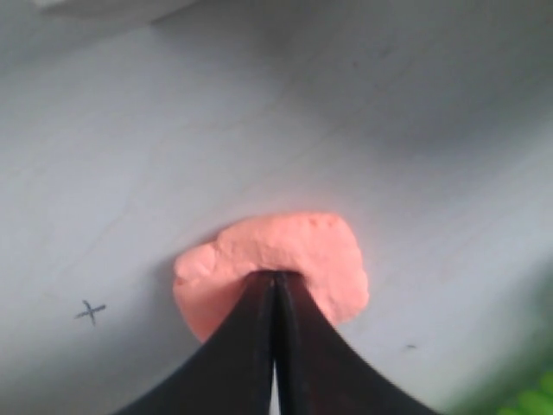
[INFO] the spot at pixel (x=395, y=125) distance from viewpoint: 10.3 cm
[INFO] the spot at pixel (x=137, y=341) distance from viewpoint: 12.3 cm
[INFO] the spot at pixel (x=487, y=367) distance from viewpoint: 13.7 cm
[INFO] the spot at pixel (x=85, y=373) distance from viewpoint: 12.6 cm
